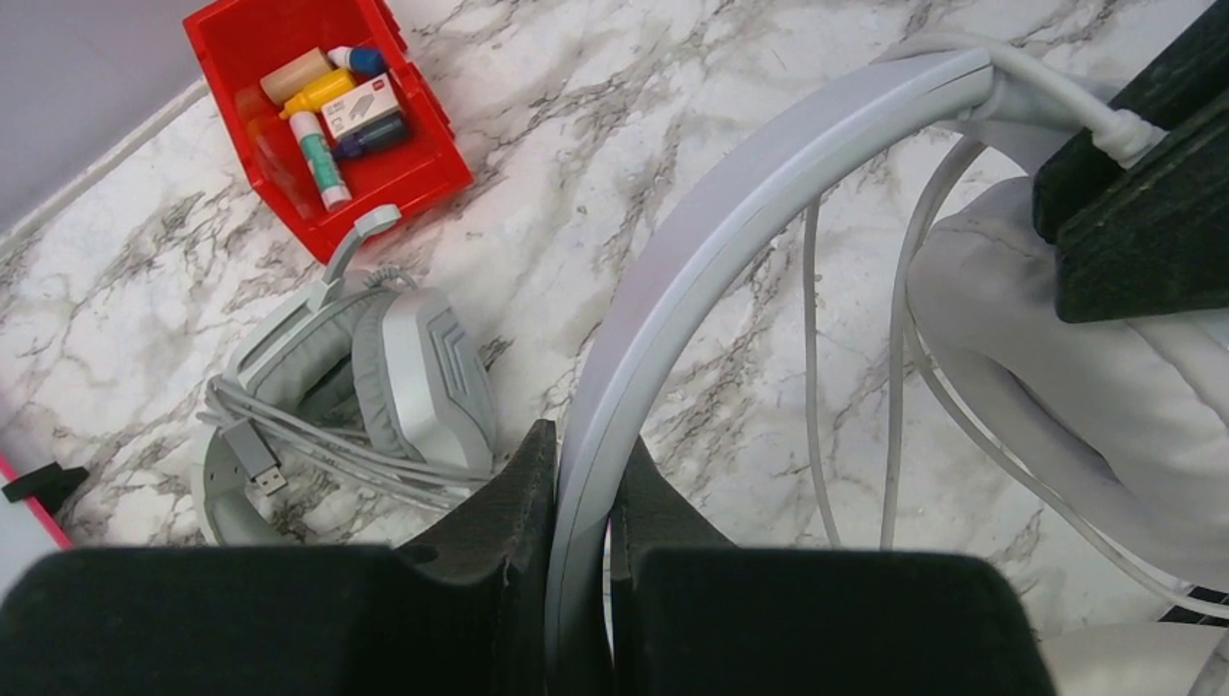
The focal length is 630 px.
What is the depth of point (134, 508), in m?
0.438
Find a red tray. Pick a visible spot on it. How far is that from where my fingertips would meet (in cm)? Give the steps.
Where the fingertips would meet: at (589, 435), depth ≈ 14.9 cm
Red tray: at (250, 35), depth ≈ 43.4 cm
Forward = object depth − fingertip depth = 43.4 − 14.9 = 28.5 cm
Right of the fingertips ≈ -25.2 cm
Down from the fingertips ≈ -24.2 cm
Total distance = √(forward² + right² + down²) = √(28.5² + (-25.2)² + (-24.2)²) = 45.1 cm
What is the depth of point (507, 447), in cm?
41.5
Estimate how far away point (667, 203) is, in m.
0.434
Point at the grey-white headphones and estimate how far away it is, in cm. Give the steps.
Position in the image: (364, 341)
Edges: (206, 399), (472, 344)
Size in pixels = √((472 − 206)² + (399 − 344)²) = 272 px
Actual size ≈ 15.3 cm
Depth = focal length × actual size / size in pixels = 630 × 15.3 / 272 = 35.4 cm
